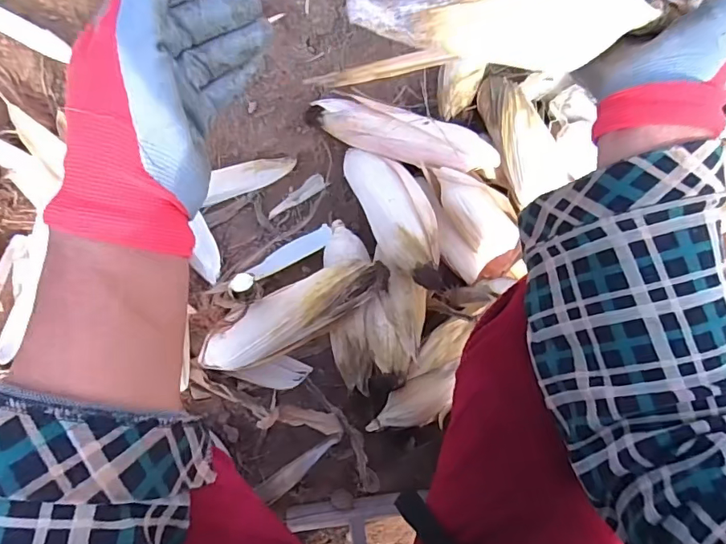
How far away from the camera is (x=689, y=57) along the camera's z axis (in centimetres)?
27.6

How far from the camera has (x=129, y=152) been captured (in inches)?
8.51

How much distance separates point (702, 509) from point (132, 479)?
284 millimetres

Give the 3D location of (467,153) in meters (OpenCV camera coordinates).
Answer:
(0.141, -0.160, 0.655)

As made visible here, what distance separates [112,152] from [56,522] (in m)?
0.160

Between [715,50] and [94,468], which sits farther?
[715,50]

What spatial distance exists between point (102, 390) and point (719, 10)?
1.281ft

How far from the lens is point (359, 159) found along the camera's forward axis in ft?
2.211

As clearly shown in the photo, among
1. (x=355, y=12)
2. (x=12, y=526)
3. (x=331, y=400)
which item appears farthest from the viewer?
(x=331, y=400)

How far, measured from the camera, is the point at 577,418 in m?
0.310

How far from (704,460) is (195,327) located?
0.553m

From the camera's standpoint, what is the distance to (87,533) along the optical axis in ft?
0.693

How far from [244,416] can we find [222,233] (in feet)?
0.845

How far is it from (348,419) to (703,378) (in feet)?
1.525

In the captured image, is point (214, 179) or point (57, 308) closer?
point (57, 308)

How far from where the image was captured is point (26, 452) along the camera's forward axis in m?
0.200

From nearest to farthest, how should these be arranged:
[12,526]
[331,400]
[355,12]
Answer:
1. [12,526]
2. [355,12]
3. [331,400]

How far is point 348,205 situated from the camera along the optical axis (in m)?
0.731

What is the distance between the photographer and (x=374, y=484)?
629 mm

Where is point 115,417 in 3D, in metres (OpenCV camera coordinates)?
(-0.110, 0.065, 0.215)

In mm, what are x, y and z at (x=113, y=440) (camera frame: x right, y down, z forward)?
(-111, 75, 215)

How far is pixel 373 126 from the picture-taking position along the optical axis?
654 millimetres

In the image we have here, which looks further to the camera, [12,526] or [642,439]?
[642,439]
